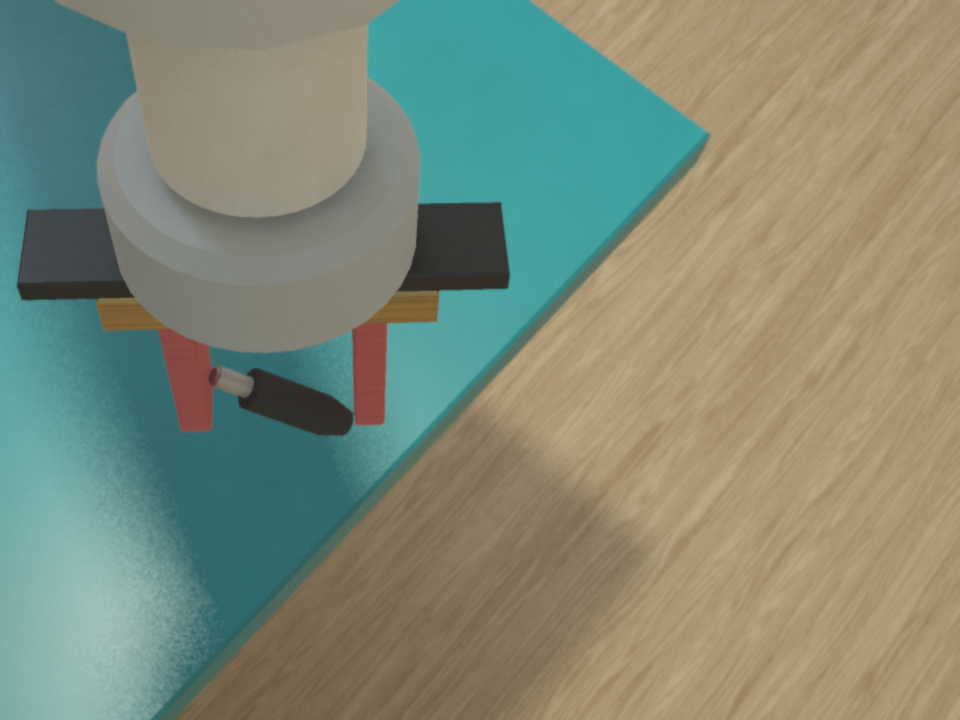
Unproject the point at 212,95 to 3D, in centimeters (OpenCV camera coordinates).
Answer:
(-4.5, -4.4, 21.5)

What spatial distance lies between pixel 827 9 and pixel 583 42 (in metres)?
0.996

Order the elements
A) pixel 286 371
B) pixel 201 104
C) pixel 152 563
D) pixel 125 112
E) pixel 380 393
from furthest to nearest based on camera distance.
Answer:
pixel 286 371, pixel 152 563, pixel 380 393, pixel 125 112, pixel 201 104

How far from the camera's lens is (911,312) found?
4.475 feet

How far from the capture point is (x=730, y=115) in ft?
4.732

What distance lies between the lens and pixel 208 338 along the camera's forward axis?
25.6cm

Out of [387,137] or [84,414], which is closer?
[387,137]

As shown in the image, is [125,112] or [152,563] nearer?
[125,112]

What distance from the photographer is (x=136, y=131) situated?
25.4cm

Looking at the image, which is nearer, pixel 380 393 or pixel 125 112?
pixel 125 112

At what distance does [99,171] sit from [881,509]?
1.130m

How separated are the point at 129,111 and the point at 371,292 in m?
0.060

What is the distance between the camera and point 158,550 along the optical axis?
50.3 centimetres

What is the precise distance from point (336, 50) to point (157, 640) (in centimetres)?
32.9

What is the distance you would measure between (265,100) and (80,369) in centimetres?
34.2

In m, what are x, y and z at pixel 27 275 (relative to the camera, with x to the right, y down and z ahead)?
(-0.094, -0.018, 0.269)

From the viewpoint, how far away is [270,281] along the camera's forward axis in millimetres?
240

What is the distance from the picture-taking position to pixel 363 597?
1164 mm

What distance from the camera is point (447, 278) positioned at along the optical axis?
279mm

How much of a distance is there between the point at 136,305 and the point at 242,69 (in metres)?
0.084

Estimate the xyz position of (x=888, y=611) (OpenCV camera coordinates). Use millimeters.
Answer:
(387, 238, 1221)

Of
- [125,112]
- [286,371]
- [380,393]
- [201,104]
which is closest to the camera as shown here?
[201,104]

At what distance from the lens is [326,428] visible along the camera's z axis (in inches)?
13.24
